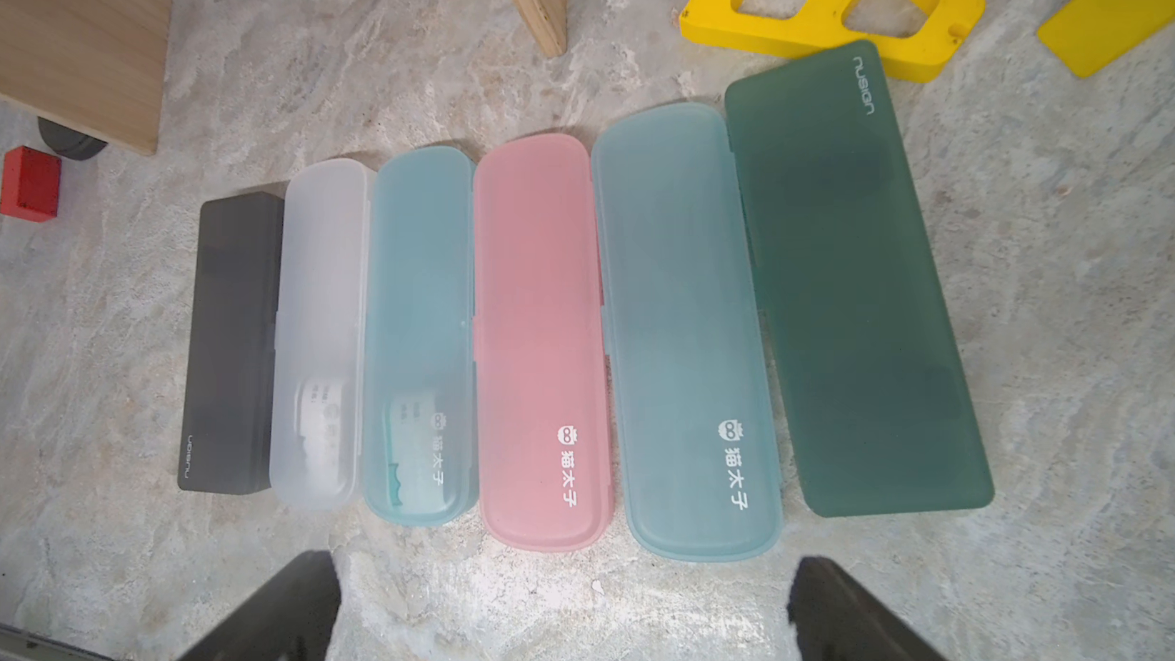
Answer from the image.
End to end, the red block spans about 6.5 cm.
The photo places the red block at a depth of 45.7 cm.
